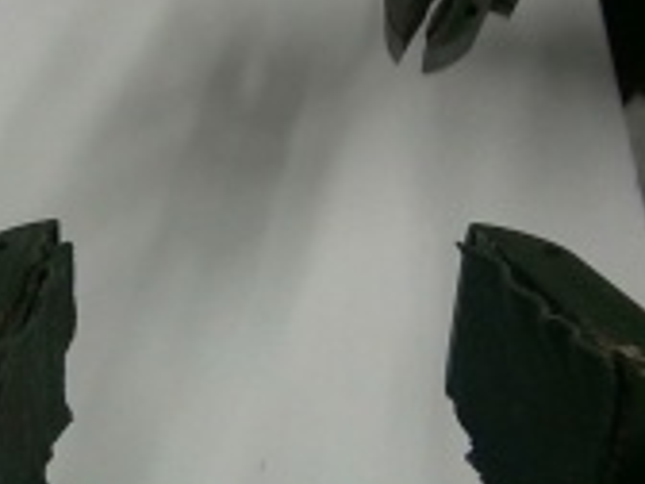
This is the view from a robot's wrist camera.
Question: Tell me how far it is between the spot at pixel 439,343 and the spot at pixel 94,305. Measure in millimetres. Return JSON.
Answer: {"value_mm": 105}

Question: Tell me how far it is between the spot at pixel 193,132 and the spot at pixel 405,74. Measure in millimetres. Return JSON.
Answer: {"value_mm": 107}

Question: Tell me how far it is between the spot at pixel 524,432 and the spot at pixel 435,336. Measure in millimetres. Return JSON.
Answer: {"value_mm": 174}

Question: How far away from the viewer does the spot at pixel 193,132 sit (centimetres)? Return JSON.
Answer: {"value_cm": 29.0}

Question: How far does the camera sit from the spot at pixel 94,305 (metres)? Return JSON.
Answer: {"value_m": 0.227}

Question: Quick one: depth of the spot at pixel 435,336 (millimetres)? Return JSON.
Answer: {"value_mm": 263}

